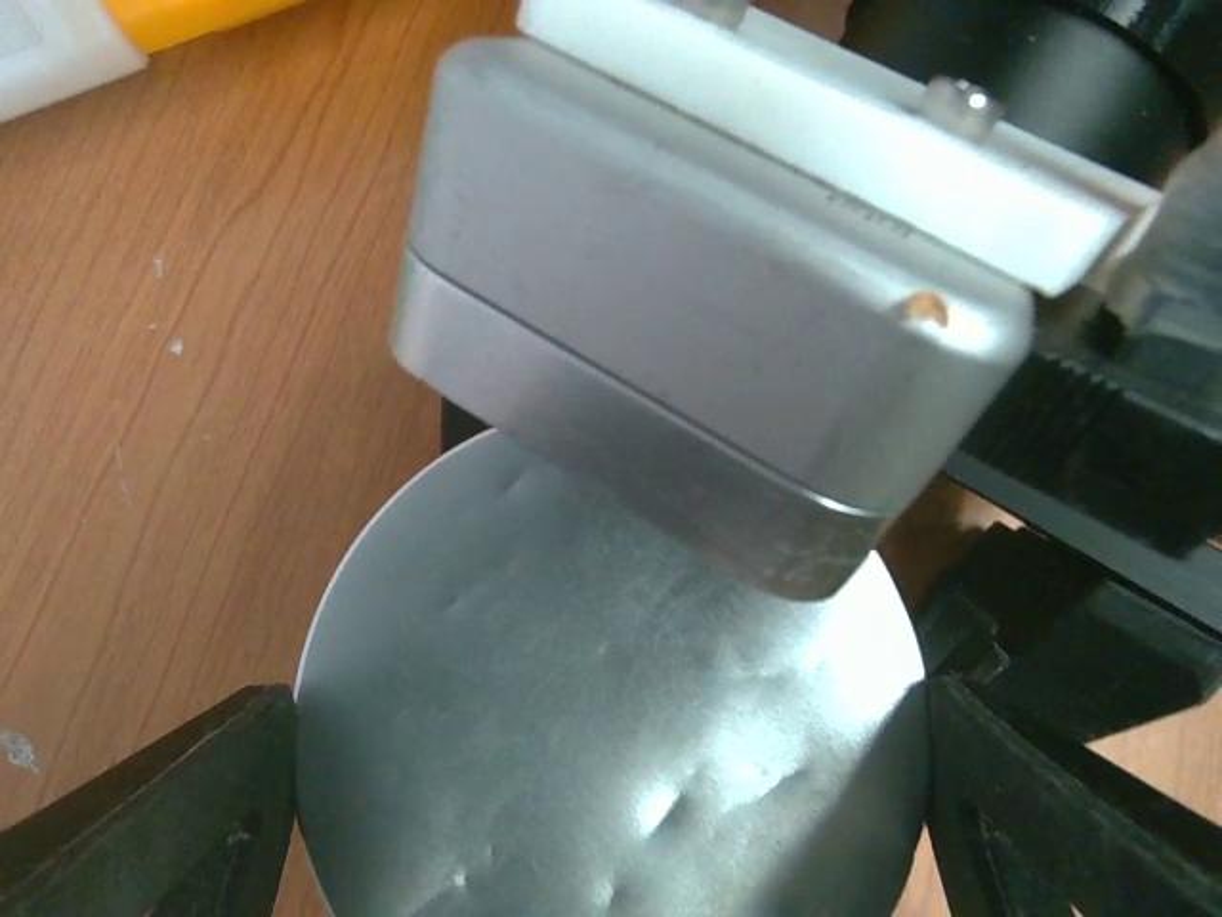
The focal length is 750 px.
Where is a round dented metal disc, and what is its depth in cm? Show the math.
Position in the image: (562, 721)
Edges: (300, 675), (921, 675)
Size in pixels = 921 − 300 = 621 px
Real size ≈ 8.0 cm
Distance from the camera = focal length × real size ÷ size in pixels = 750 × 8.0 ÷ 621 = 9.7 cm
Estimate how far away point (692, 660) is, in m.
0.10
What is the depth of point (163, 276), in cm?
19.4
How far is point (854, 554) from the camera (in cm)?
7.8
